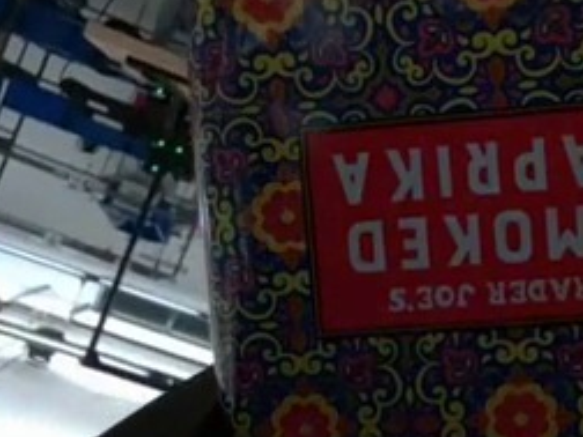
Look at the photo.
Question: Distance of the red patterned tin near (498, 186) from the lens in inches? Roughly is fine.
Answer: Approximately 3 inches

Question: Is pixel (468, 77) nearer the camera than pixel (24, 218), or is it the reverse?
Answer: Pixel (468, 77)

Question: How far is pixel (149, 264) from where the picture was taken in inches? Roughly is fine.
Answer: Approximately 212 inches

Question: How far is pixel (572, 357) from where the picture was taken in inches? Roughly is fine.
Answer: Approximately 3 inches

